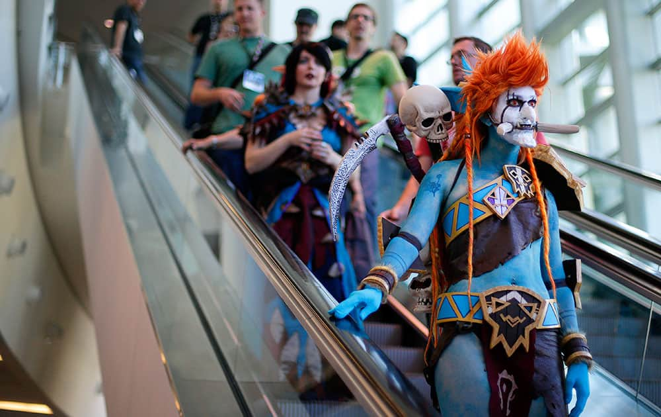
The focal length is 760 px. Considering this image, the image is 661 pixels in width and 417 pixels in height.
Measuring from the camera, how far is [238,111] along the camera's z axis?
4.49m

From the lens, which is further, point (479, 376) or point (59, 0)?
point (59, 0)

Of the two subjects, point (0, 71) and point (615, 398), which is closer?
point (615, 398)

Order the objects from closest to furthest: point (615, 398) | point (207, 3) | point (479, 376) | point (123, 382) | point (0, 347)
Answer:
point (479, 376) → point (615, 398) → point (123, 382) → point (0, 347) → point (207, 3)

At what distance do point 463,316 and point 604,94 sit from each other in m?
6.22

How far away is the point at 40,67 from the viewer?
9859 millimetres

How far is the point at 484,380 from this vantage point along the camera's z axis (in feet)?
6.37

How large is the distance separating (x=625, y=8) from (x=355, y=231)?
4.57 metres

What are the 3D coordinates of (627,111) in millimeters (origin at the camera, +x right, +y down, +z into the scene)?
(2719, -886, 6930)

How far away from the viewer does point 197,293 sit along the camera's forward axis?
12.7ft

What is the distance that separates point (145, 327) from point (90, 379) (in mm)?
9054

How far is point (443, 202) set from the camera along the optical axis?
219cm

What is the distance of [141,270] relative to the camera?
15.5 ft

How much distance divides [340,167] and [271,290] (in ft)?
2.30

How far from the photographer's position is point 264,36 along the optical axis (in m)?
4.94

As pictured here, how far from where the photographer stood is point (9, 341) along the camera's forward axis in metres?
9.09

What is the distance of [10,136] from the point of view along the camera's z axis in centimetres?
970

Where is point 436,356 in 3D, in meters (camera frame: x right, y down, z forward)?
(0.28, 0.40, 2.03)

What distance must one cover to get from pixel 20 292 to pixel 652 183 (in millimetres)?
8288

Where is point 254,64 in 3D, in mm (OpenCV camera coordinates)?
(-482, -908, 4781)

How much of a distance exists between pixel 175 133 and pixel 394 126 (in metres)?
3.03

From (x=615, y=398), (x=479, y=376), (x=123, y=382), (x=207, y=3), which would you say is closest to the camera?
(x=479, y=376)

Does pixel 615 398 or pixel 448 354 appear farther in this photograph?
pixel 615 398
